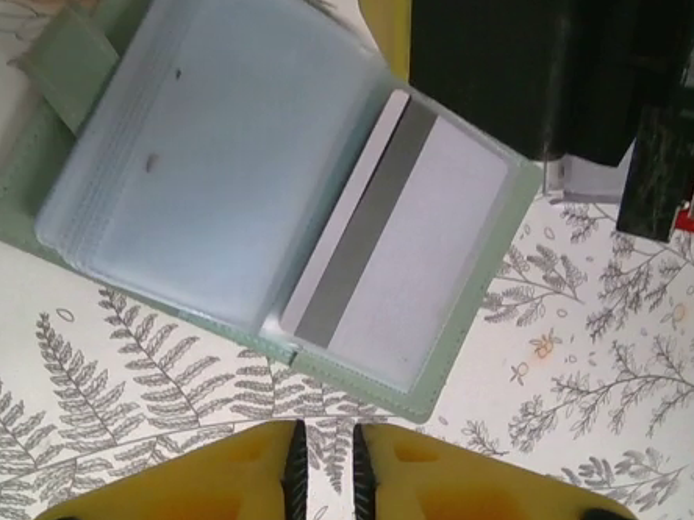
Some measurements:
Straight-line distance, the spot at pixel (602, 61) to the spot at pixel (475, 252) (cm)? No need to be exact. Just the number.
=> 13
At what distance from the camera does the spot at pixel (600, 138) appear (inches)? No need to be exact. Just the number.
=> 5
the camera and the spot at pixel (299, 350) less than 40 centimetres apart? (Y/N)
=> Y
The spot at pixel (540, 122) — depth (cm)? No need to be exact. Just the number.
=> 12
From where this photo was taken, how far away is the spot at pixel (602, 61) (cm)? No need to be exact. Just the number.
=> 11
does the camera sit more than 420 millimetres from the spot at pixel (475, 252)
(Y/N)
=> N
